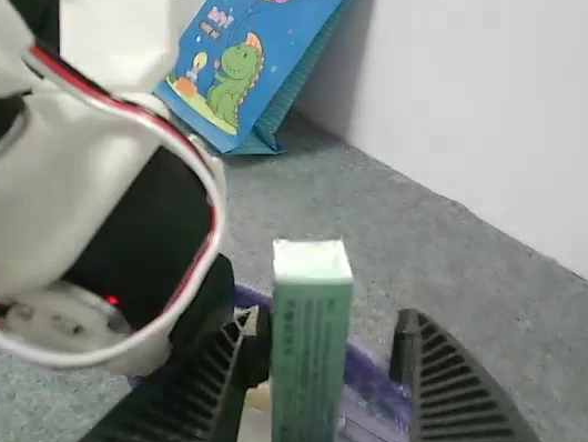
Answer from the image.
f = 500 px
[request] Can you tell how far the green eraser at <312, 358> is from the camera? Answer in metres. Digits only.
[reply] 0.115
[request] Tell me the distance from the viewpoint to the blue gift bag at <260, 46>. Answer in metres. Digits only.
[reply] 0.584
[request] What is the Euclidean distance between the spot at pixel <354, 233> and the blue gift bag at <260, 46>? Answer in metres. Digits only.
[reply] 0.265
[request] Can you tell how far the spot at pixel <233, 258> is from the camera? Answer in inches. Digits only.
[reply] 16.7
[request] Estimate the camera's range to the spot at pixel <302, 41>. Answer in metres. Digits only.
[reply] 0.552
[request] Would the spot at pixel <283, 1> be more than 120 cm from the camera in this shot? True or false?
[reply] false
